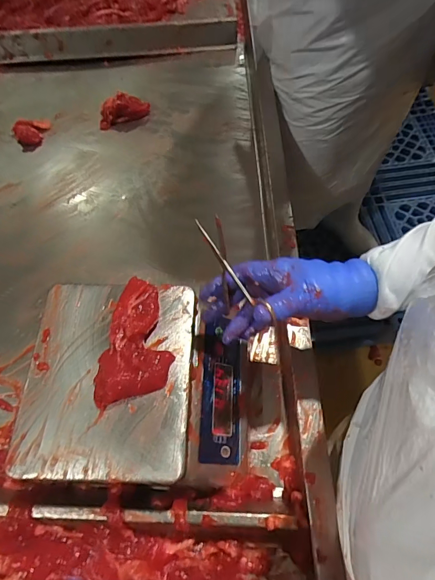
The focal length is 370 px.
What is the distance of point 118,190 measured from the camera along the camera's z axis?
2.349 feet

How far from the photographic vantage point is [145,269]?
2.052 feet

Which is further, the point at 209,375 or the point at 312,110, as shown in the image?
the point at 312,110

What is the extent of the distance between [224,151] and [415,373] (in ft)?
2.070

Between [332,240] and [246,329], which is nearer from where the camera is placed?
[246,329]

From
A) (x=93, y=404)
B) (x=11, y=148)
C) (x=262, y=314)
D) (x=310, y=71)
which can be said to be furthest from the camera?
(x=11, y=148)

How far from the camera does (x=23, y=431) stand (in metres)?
0.405

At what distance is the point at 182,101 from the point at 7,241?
18.31 inches

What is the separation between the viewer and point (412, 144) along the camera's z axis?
4.823 ft

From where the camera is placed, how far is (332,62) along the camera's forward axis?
648 mm

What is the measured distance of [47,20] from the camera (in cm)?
93.1

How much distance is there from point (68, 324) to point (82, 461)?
158mm

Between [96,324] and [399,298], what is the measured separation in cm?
34.4

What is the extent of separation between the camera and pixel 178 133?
77.6 cm

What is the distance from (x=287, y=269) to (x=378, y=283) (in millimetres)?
92

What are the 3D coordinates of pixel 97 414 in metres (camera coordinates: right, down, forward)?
(-0.131, 0.136, 0.406)

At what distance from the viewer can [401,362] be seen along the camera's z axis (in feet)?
0.851

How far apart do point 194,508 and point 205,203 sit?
1.619 ft

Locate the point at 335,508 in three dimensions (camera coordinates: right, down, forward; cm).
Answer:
(13.7, 25.3, 43.1)

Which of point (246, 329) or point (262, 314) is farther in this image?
point (246, 329)

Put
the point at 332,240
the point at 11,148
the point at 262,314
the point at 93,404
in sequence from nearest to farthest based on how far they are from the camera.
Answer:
1. the point at 262,314
2. the point at 93,404
3. the point at 11,148
4. the point at 332,240

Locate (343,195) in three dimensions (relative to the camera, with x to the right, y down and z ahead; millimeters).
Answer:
(348, -259, 1024)

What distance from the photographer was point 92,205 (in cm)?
69.1
